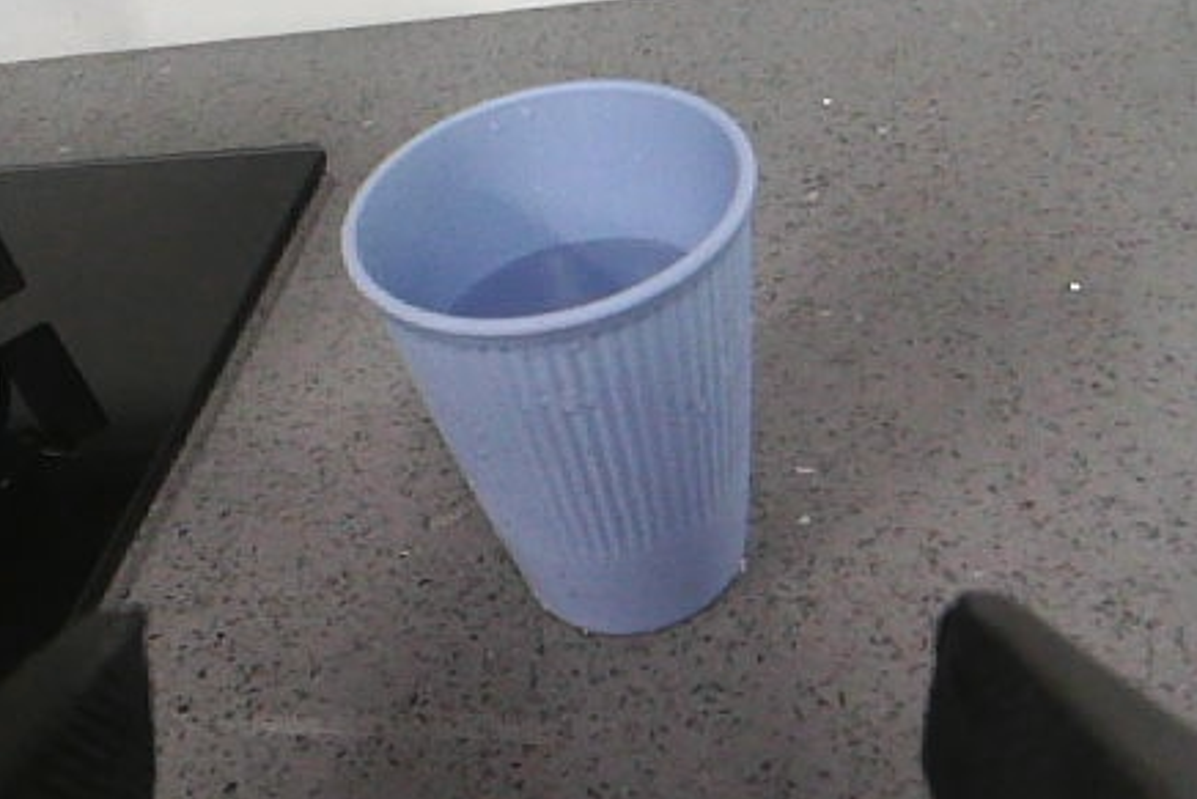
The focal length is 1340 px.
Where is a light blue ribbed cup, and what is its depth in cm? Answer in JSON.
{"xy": [547, 251], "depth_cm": 31.1}
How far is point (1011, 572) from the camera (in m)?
0.304
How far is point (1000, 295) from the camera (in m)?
0.374
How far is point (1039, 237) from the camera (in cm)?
38.8
